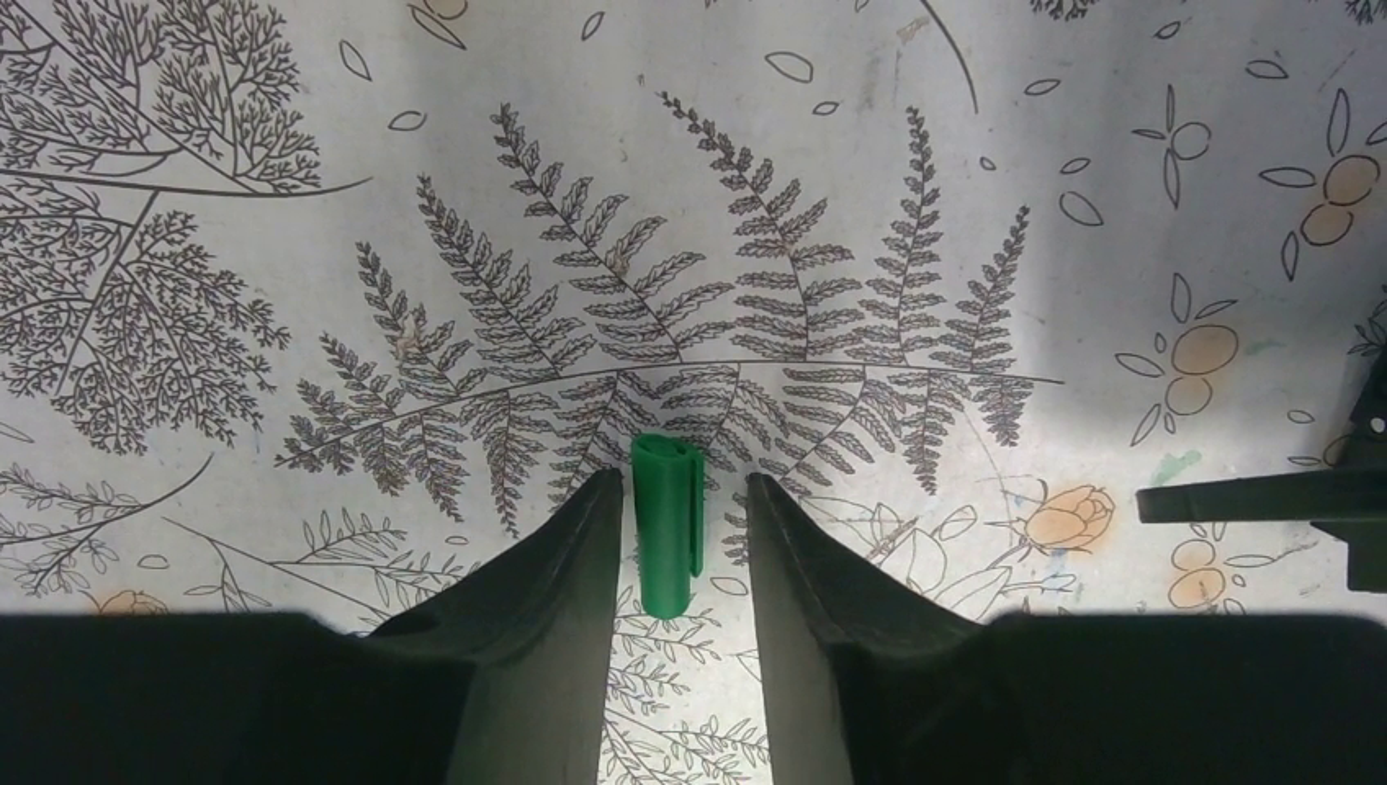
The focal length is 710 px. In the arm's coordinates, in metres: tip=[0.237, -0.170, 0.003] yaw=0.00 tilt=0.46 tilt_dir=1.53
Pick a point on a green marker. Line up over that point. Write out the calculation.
Green marker: at (666, 458)
Spot straight below the gripper: (686, 488)
Gap right in the picture ~ -0.004 m
Gap up in the picture ~ 0.012 m
Picture right, in the arm's axes = (cos(yaw), sin(yaw)) = (cos(0.00), sin(0.00)) = (1.000, 0.000)
Picture up, in the arm's axes = (-sin(yaw), cos(yaw)) = (0.000, 1.000)
Move = gap right * picture right + gap up * picture up = -0.004 * (1.000, 0.000) + 0.012 * (0.000, 1.000) = (-0.004, 0.012) m
Target = tip + move = (0.237, -0.170) + (-0.004, 0.012) = (0.233, -0.158) m
Distance to move = sqrt((-0.004)**2 + 0.012**2) = 0.013 m
Lined up before the move (within 0.02 m)? 0.013 < 0.02, so yes
